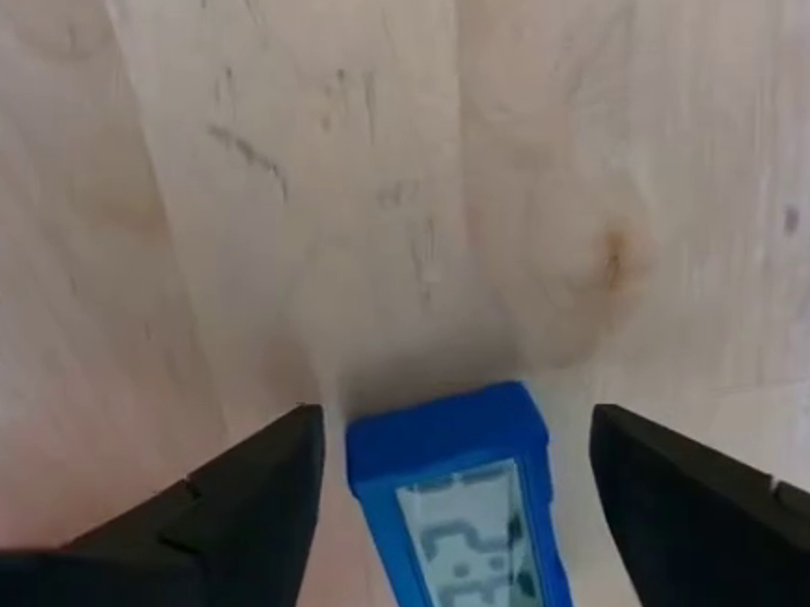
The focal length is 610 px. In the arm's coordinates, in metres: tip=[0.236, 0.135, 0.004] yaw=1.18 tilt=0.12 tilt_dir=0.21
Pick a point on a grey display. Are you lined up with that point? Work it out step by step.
Grey display: pixel (462, 527)
Spot straight below the gripper: (455, 427)
Offset right in the image ≈ 0.002 m
Offset up in the image ≈ -0.019 m
Image right, in the arm's axes = (cos(yaw), sin(yaw)) = (cos(1.18), sin(1.18)) = (0.381, 0.925)
Image up, in the arm's axes = (-sin(yaw), cos(yaw)) = (-0.925, 0.381)
Move = offset right × image right + offset up × image up = 0.002 × (0.381, 0.925) + (-0.019) × (-0.925, 0.381) = (0.018, -0.005) m
Goal = tip + move = (0.236, 0.135) + (0.018, -0.005) = (0.254, 0.130) m
Length of the move = √(0.018² + (-0.005)²) = 0.019 m
Lined up (within 0.02 m)? 0.019 < 0.02, so yes
